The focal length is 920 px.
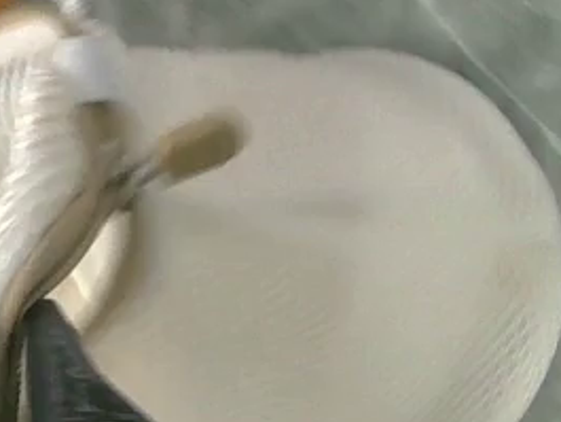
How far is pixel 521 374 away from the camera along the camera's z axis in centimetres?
34.3

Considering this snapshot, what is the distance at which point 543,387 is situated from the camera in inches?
13.70

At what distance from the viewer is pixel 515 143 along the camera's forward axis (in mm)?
354

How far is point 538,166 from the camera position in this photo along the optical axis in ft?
1.16

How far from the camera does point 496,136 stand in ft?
1.16

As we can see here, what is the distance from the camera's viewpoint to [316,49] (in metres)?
0.38

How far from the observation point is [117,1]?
407 mm

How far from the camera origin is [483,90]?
0.36 meters
